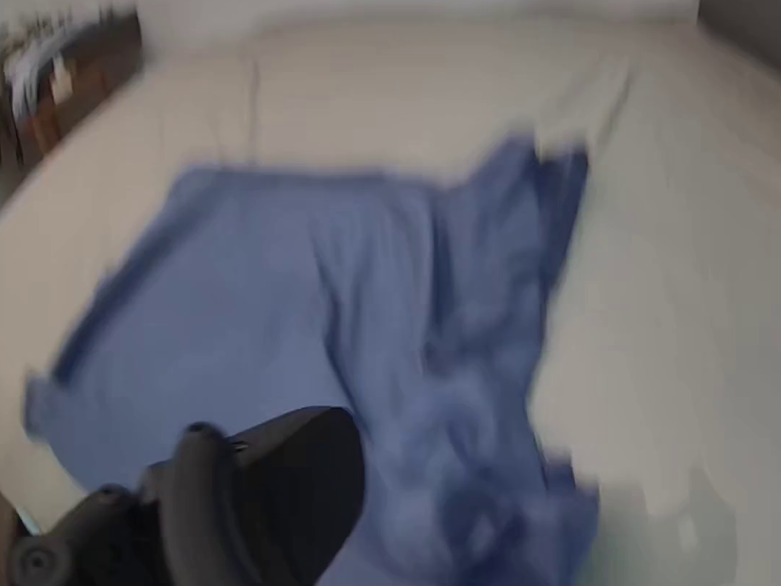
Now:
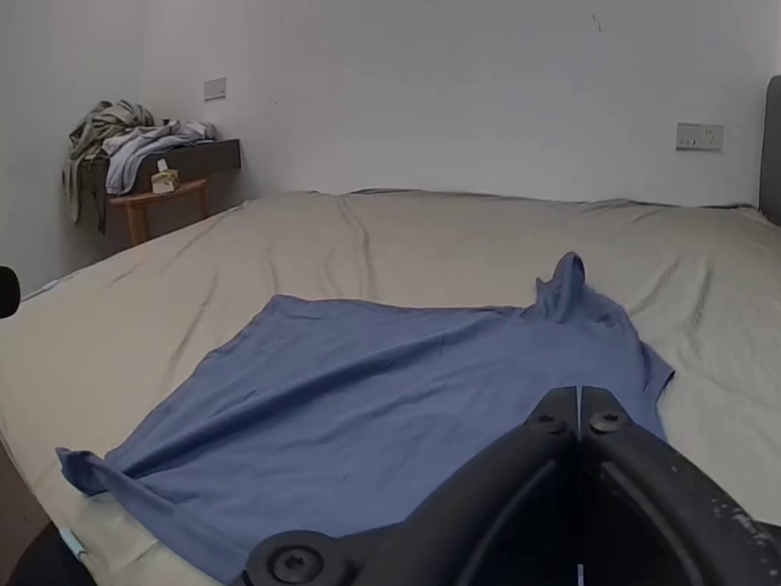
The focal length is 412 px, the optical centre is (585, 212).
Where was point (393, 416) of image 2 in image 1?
[254, 283]
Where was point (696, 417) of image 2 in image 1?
[589, 260]
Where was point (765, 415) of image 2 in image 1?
[674, 260]
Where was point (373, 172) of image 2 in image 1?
[273, 5]
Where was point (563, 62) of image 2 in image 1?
out of view
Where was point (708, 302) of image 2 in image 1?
[623, 116]
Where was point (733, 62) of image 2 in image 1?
out of view
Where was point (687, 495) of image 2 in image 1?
on the gripper
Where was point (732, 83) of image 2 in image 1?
out of view
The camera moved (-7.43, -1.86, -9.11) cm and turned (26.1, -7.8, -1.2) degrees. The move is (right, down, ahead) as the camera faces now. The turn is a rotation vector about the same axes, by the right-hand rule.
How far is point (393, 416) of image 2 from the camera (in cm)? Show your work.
In image 1: (254, 283)
Lens distortion: too large to triangulate
Depth ~ 38.4 cm
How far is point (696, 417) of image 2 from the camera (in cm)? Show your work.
In image 1: (589, 260)
Lens distortion: too large to triangulate
Depth ~ 41.8 cm
